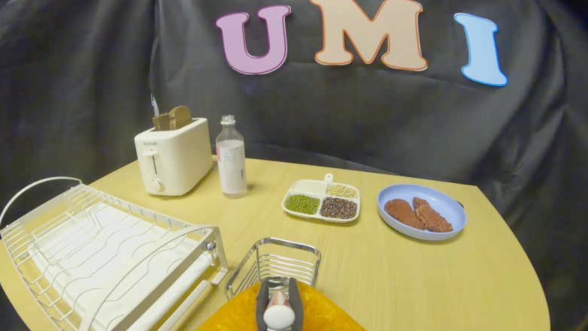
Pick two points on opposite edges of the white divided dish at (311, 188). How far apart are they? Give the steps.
True span ≈ 15.4 cm
Edge pixels: (287, 191), (359, 201)
Span in the image = √((359 − 287)² + (201 − 191)²) = 73 px
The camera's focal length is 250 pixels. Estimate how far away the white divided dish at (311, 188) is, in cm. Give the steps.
Distance = focal length × true span / span in the image = 250 × 15.4 / 73 = 52.7 cm
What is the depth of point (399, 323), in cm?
22.9
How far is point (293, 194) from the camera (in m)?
0.514
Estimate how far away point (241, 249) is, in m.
0.382
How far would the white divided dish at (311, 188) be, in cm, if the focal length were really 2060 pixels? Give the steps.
Distance = focal length × true span / span in the image = 2060 × 15.4 / 73 = 434.6 cm
